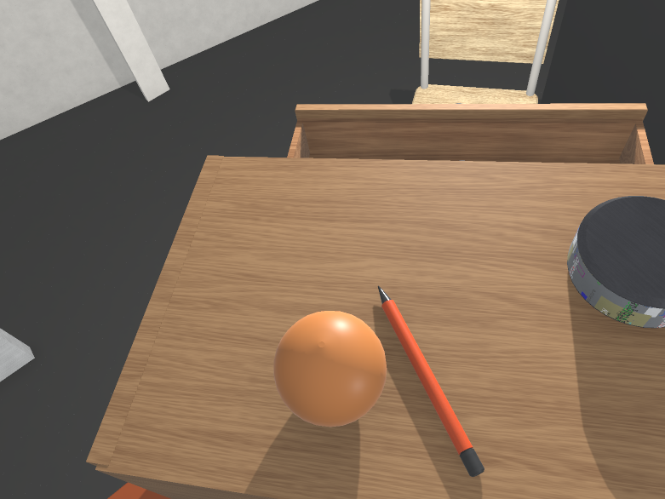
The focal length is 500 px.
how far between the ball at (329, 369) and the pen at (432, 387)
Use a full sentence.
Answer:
The direct distance between the ball at (329, 369) and the pen at (432, 387) works out to 0.078 m.
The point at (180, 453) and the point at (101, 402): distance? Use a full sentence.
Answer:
The point at (101, 402) lies at a distance from the point at (180, 453) of about 1.775 m.
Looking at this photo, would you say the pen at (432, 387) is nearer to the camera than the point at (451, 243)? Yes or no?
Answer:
Yes
